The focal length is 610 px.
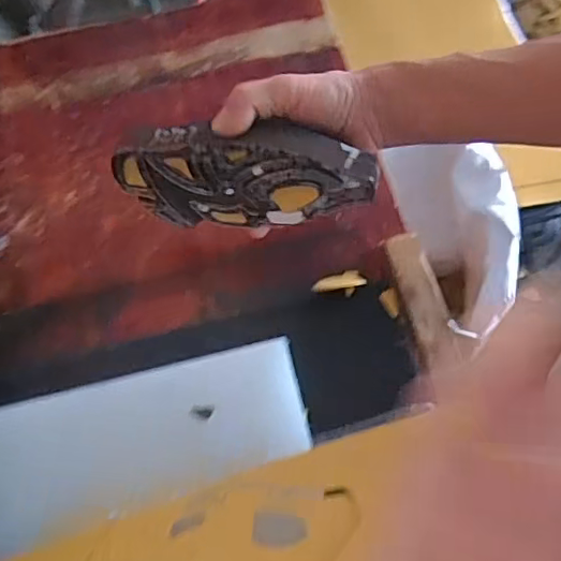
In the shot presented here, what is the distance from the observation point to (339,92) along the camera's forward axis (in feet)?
1.41

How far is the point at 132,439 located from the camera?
48.8cm

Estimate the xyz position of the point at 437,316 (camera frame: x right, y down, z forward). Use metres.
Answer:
(0.136, 0.031, 0.528)

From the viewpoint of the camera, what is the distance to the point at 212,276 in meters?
0.58

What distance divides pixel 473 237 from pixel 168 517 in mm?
921

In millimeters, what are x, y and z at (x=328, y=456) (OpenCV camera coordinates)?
(38, 136, 477)

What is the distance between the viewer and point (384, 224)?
580 mm

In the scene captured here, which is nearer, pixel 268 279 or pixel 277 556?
pixel 277 556

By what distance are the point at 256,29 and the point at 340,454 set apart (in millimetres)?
469

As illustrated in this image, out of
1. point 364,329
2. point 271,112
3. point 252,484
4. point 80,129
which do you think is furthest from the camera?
point 80,129

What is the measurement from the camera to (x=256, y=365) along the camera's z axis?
508 mm

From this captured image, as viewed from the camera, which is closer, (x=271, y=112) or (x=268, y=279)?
(x=271, y=112)

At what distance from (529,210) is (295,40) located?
773 mm

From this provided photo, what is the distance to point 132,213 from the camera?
60.2 cm

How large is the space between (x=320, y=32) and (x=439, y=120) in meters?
0.29

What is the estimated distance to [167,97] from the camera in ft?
2.15

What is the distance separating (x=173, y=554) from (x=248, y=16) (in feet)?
1.82

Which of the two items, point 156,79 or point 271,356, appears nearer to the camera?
point 271,356

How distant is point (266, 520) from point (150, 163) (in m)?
0.29

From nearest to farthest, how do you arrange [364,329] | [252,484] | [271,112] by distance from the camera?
[271,112]
[252,484]
[364,329]

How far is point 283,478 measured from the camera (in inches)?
18.70

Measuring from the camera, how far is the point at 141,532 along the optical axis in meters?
0.47

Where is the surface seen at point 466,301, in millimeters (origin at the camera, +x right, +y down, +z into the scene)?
(400, 45, 1306)
